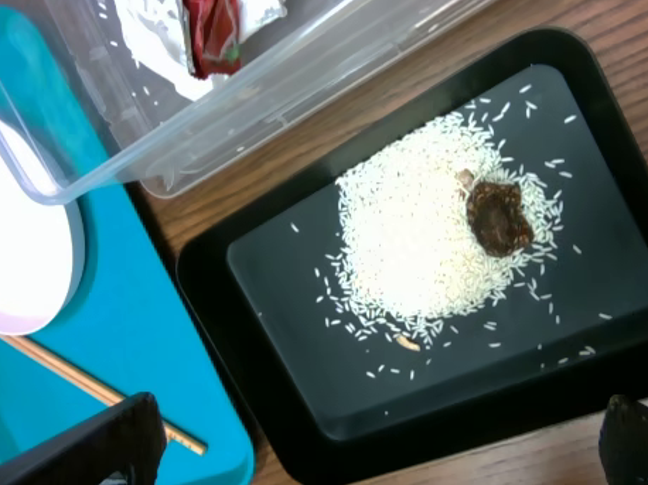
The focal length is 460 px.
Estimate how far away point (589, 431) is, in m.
0.279
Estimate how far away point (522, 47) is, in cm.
23.0
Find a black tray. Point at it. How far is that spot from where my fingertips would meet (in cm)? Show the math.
Where the fingertips would meet: pixel (378, 420), depth ~ 9.5 cm
Black tray: pixel (353, 427), depth ~ 33.2 cm
Forward = object depth - fingertip depth = 33.2 - 9.5 = 23.7 cm
Right of the fingertips ~ -1.9 cm
Down from the fingertips ~ 9.3 cm
Straight-line distance = sqrt(forward**2 + right**2 + down**2) = sqrt(23.7**2 + (-1.9)**2 + 9.3**2) = 25.5 cm
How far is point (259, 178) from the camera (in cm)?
30.9
